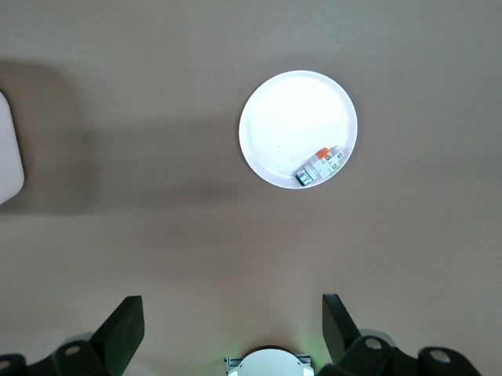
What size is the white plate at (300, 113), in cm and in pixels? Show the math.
Actual size ≈ 18.4 cm
Edges: (298, 70), (298, 188)
Size in the image = 188 - 70 = 118 px
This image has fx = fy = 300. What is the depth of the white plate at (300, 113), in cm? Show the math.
Distance from the camera = focal length × actual size / size in the image = 300 × 18.4 / 118 = 46.8 cm
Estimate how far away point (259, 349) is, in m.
0.653
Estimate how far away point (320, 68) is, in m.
0.457
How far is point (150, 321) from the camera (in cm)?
62.9
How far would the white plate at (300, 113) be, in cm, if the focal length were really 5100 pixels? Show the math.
Distance from the camera = focal length × actual size / size in the image = 5100 × 18.4 / 118 = 795.3 cm
